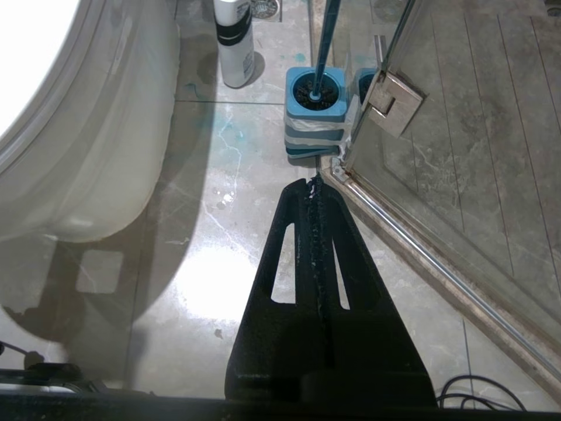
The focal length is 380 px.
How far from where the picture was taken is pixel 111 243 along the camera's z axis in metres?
0.700

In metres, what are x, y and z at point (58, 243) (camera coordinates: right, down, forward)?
(-0.413, 0.061, 0.684)

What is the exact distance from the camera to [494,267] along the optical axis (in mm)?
586

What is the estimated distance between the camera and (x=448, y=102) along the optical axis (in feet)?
1.332

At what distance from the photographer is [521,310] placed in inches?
24.09

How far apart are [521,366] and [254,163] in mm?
591

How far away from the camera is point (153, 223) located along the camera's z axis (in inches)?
28.20

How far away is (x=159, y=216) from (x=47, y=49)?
0.496 metres

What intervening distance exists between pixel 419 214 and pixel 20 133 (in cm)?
55.0

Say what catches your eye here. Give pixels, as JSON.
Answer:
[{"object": "glossy white ceramic toilet bowl", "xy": [90, 164]}]

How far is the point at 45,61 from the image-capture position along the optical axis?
24.5cm

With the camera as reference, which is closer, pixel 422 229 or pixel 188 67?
pixel 422 229

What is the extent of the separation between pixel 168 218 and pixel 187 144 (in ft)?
0.544

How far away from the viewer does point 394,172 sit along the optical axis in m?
0.599

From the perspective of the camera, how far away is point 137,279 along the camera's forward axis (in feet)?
2.222

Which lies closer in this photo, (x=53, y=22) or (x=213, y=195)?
(x=53, y=22)

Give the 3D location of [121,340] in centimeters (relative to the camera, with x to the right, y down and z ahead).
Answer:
(-27.4, 22.3, 64.0)

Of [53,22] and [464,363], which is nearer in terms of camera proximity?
[53,22]
